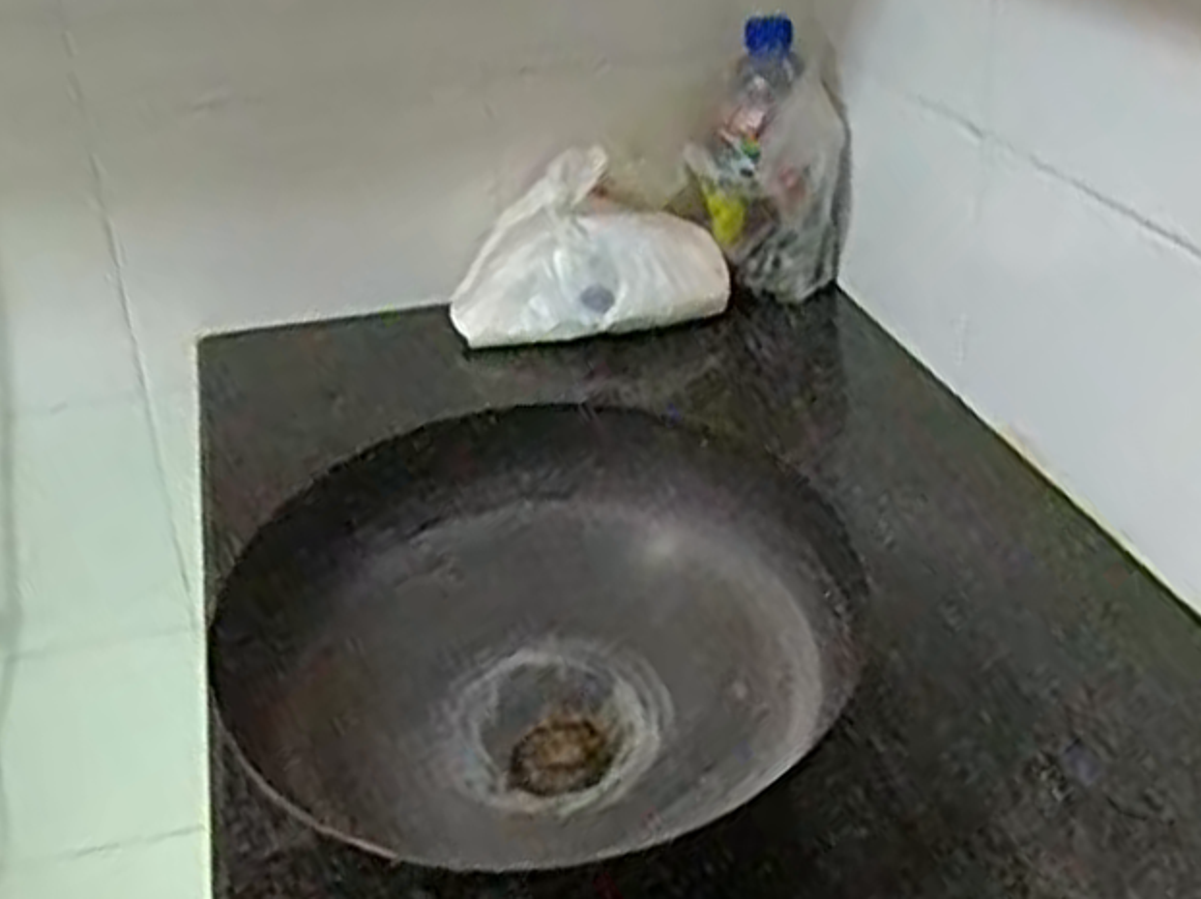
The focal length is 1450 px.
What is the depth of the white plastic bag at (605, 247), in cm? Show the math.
Endpoints: (451, 294), (730, 294)
True size ≈ 22.6 cm
Size in pixels = 730 - 451 = 279 px
Distance = focal length * true size / size in pixels = 1450 * 22.6 / 279 = 117.5 cm
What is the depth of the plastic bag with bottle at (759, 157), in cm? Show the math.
Endpoints: (777, 12), (775, 300)
True size ≈ 23.8 cm
Size in pixels = sqrt((777 - 775)^2 + (300 - 12)^2) = 288 px
Distance = focal length * true size / size in pixels = 1450 * 23.8 / 288 = 119.8 cm
